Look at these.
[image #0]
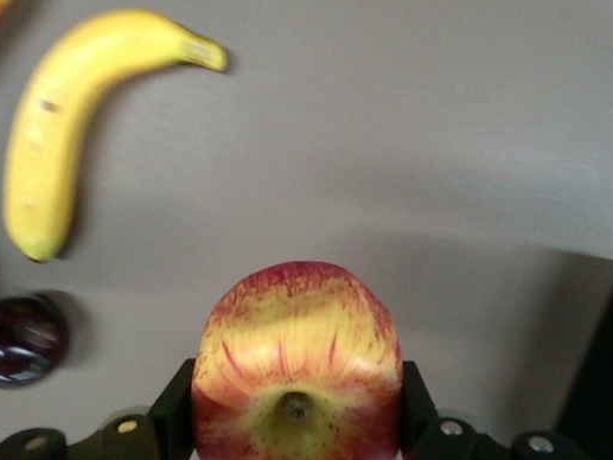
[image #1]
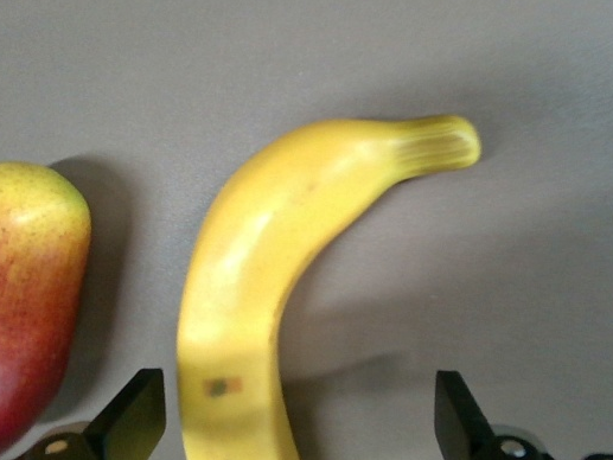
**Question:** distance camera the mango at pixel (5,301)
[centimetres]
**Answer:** approximately 14.9 cm

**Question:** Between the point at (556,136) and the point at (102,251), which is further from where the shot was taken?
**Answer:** the point at (102,251)

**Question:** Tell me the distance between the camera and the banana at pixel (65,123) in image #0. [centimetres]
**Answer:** approximately 29.2 cm

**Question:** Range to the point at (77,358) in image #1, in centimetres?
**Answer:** approximately 19.7 cm

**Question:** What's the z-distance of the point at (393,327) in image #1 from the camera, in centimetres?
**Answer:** approximately 17.1 cm

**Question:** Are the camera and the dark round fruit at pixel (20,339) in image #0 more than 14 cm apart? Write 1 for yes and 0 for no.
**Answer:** 1

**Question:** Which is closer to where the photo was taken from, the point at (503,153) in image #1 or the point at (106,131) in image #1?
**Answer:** the point at (503,153) in image #1

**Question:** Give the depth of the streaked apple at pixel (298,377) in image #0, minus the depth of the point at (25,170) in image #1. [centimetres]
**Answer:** -3.1 cm

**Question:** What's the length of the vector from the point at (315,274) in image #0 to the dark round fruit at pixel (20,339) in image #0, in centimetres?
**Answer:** approximately 24.7 cm

